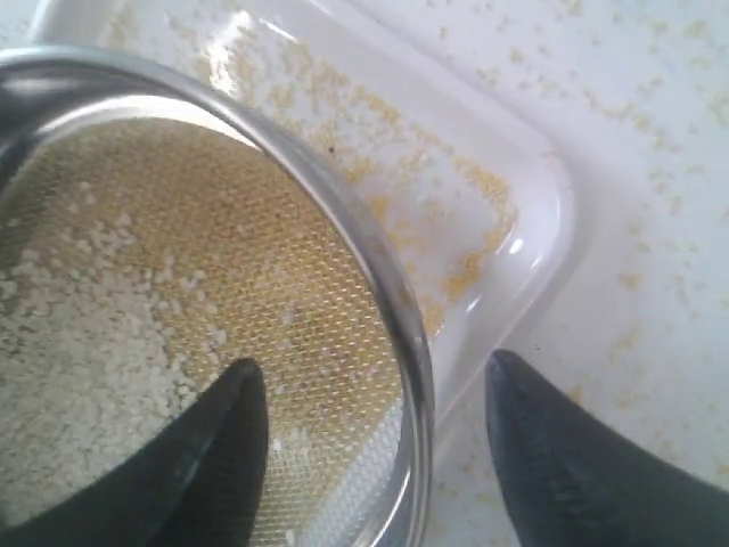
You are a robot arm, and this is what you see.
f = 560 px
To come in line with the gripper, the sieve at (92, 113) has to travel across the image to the right.
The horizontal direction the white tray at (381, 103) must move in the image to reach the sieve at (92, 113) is left.
